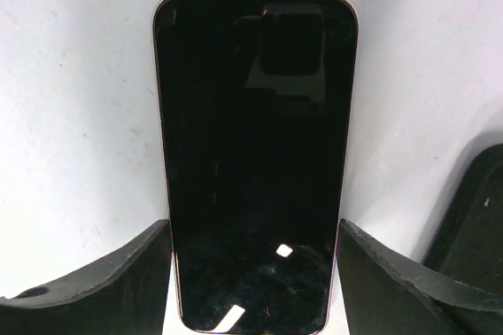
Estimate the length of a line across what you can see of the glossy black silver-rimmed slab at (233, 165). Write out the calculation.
Actual size ≈ 7.0 cm
Edges: (166, 165), (343, 165)
Apparent size = 343 - 166 = 177 px
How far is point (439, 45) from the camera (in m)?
0.125
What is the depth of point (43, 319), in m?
0.057
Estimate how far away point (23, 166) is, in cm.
14.7
